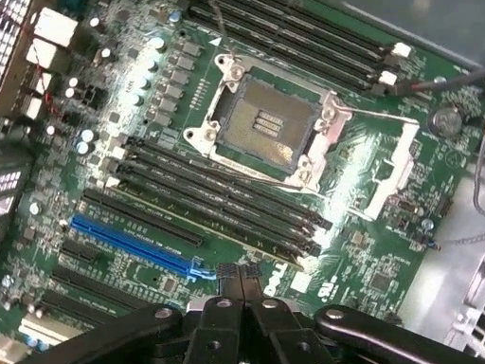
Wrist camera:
Query: How much jaw opening does the empty processor socket require?
Result: The breadth of the empty processor socket is about 0.059 metres.
Query: What is the depth value of the empty processor socket?
Result: From where the picture was taken, the empty processor socket is about 0.261 metres away.
